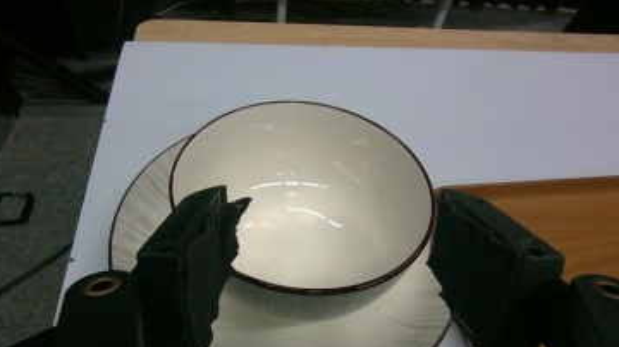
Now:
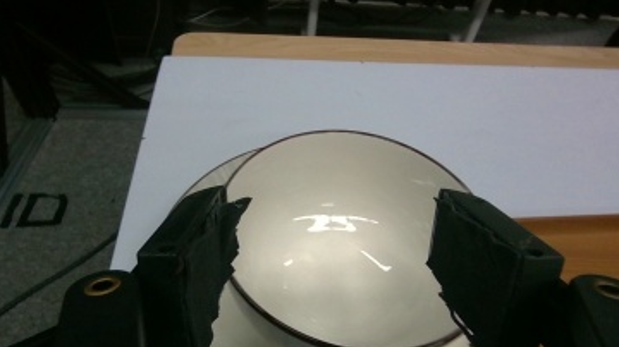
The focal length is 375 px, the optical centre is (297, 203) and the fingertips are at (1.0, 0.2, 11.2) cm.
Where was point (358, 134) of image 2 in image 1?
[312, 105]
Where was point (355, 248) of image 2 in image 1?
[310, 211]
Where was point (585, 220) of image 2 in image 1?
[528, 186]
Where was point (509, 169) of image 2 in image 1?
[460, 140]
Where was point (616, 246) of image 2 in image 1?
[557, 209]
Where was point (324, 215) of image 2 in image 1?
[279, 183]
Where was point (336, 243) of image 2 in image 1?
[292, 207]
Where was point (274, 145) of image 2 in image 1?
[225, 116]
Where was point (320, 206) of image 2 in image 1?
[275, 176]
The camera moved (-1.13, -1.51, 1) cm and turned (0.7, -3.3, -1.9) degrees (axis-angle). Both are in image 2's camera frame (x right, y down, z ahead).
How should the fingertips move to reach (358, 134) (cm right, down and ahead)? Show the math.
Match in image 1: (312, 105)
Lens distortion: small
Corrected for the turn = (312, 105) rotated by (-0.7, 3.3, 1.9) degrees = (337, 110)
Parallax in y = 110 - 134 = -24 px
Pixels from centre = 110 - 203 = -93 px
Depth = (focal length · move down - pixels from centre · move ahead) / parallax = (375 · (-1.51) - (-93) · 1) / (-24) = (-566.25 - (-93)) / (-24) = -473.25 / (-24) = 19.7 cm
Right of the camera = (x - centre x) · depth / focal length = (358 - 297) · 19.7 / 375 = 3.2 cm
Down from the camera = (y - centre y) · depth / focal length = (134 - 203) · 19.7 / 375 = -3.6 cm
Offset = (right, down, depth) - fingertips = (3.2, -3.6, 19.7) - (1.0, 0.2, 11.2) = (2.2, -3.8, 8.5) cm
Between the fingers? no
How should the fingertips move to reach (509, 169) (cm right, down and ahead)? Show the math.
Match in image 1: (460, 140)
Lens distortion: small
Corrected for the turn = (460, 140) rotated by (-0.7, 3.3, 1.9) degrees = (488, 149)
Parallax in x = 488 - 509 = -21 px
Pixels from centre = 488 - 297 = 191 px
Depth = (focal length · move right - pixels from centre · move ahead) / parallax = (375 · (-1.13) - 191 · 1) / (-21) = (-423.75 - 191) / (-21) = -614.75 / (-21) = 29.3 cm
Right of the camera = (x - centre x) · depth / focal length = (509 - 297) · 29.3 / 375 = 16.6 cm
Down from the camera = (y - centre y) · depth / focal length = (169 - 203) · 29.3 / 375 = -2.7 cm
Offset = (right, down, depth) - fingertips = (16.6, -2.7, 29.3) - (1.0, 0.2, 11.2) = (15.6, -2.9, 18.1) cm
Between the fingers? no
